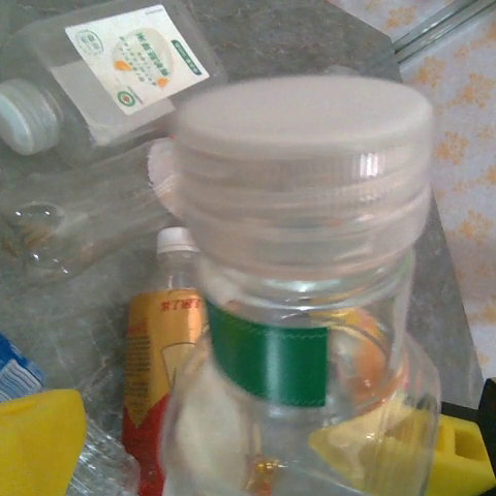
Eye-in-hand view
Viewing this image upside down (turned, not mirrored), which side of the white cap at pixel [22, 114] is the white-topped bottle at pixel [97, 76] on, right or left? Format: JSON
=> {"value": "left"}
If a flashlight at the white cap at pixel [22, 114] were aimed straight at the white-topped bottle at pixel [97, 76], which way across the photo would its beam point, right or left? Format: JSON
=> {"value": "right"}
